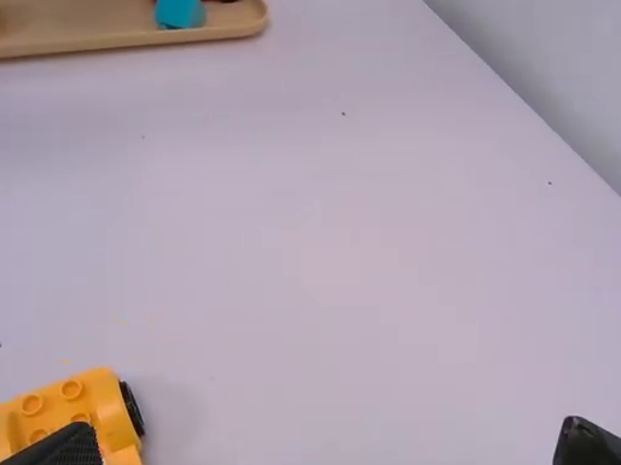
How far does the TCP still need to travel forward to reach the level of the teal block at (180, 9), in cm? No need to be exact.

39 cm.

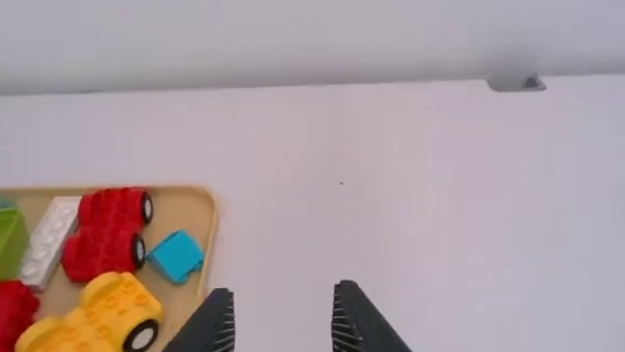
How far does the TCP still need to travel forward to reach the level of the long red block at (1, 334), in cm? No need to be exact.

14 cm.

